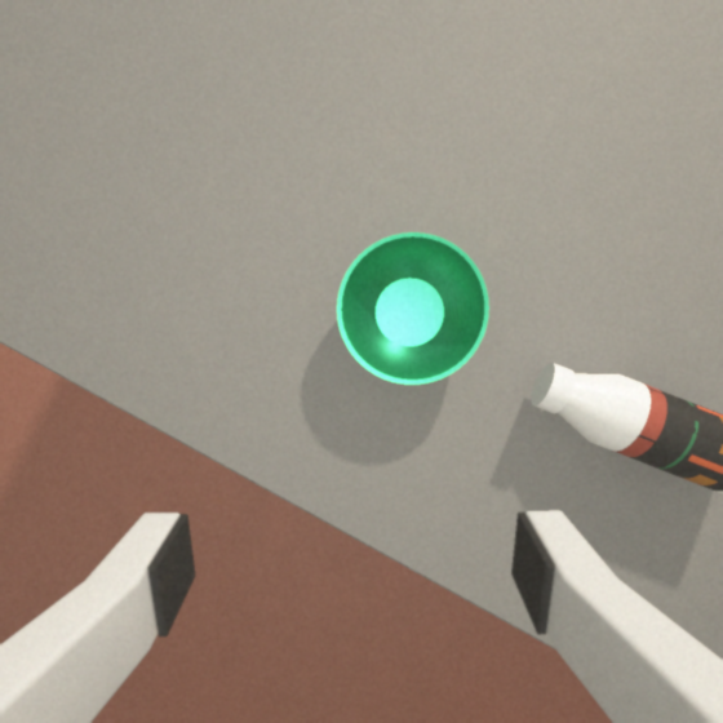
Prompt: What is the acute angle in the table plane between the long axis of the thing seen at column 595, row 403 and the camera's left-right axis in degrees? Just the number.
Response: 21

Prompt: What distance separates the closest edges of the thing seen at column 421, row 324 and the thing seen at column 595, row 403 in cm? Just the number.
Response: 4.9

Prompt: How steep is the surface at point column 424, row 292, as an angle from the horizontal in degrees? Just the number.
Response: 0

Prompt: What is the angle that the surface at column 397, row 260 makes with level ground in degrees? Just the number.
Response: 46

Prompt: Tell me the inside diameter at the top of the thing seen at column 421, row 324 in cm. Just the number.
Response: 9.0

